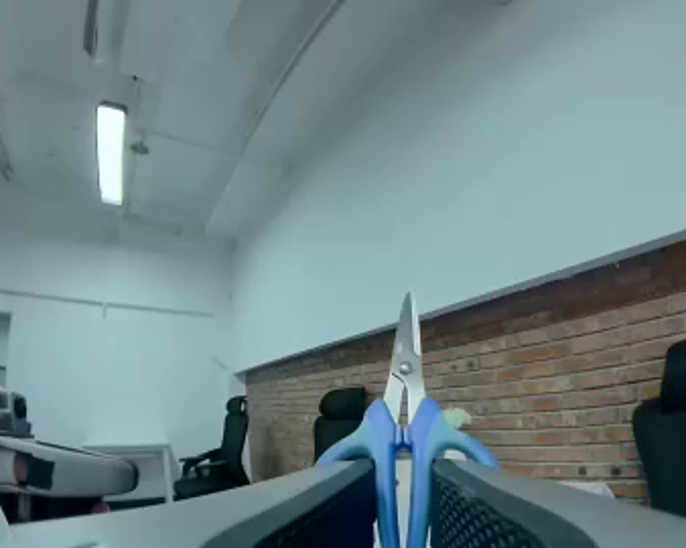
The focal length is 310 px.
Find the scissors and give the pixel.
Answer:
(402, 451)

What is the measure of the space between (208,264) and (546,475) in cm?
396.3

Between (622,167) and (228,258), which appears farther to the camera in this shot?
(228,258)

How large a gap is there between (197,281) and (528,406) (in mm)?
3721

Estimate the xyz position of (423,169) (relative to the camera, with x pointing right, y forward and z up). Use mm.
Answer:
(351, 1340, 483)

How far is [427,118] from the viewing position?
1.387 meters

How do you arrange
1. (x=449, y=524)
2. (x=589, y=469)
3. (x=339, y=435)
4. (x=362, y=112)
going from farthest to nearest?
(x=362, y=112) → (x=339, y=435) → (x=589, y=469) → (x=449, y=524)

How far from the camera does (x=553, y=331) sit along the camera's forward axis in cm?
84.4

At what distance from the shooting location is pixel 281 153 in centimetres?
272.0

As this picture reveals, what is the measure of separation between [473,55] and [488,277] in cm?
106.7

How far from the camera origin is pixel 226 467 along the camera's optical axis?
2.272 meters

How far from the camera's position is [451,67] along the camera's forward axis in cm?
131.2

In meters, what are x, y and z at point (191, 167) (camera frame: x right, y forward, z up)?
(-1.473, 2.882, 1.039)

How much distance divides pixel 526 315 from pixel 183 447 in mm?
3488

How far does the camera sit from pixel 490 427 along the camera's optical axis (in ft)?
3.126

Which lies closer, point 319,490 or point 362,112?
point 319,490

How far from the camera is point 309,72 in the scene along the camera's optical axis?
1.982 m

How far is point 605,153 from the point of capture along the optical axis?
67.8 cm
